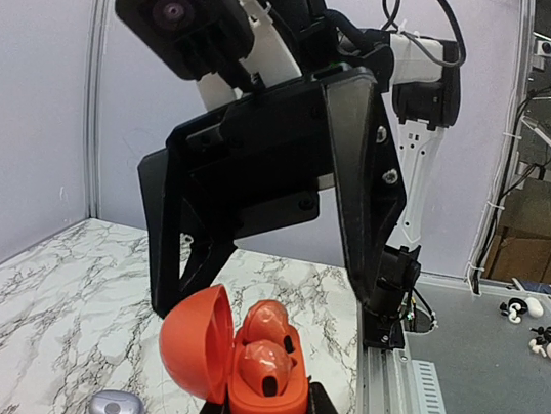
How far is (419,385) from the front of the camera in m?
0.414

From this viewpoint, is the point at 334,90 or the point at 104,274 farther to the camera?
the point at 104,274

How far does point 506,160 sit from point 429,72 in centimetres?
41.6

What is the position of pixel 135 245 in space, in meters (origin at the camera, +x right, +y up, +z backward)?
(-0.314, -0.085, -0.732)

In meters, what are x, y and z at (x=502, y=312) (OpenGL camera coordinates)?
(0.485, -0.218, -0.605)

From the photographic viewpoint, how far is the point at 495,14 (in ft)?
1.876

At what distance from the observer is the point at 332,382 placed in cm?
41.1

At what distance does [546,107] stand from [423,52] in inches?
18.28

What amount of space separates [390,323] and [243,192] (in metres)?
0.456

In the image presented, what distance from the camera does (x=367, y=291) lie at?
0.099m

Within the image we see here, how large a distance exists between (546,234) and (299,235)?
2.503m

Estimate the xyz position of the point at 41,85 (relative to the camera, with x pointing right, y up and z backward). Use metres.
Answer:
(-0.531, 0.282, -0.632)

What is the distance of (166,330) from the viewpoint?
0.270 feet

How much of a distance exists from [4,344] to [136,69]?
68.4 cm

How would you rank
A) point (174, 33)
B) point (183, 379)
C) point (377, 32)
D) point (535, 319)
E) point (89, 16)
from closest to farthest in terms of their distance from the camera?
point (183, 379)
point (174, 33)
point (377, 32)
point (535, 319)
point (89, 16)

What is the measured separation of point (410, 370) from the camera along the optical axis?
44.4 centimetres

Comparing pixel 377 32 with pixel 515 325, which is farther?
pixel 515 325

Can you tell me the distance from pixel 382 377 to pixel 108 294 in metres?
0.464

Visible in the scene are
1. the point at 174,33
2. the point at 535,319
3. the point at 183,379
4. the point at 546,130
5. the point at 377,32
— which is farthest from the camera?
the point at 535,319

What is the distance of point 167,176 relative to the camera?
14.6 cm

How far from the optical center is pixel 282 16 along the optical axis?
188 millimetres

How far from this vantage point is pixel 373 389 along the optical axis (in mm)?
407

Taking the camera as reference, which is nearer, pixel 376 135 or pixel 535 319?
pixel 376 135
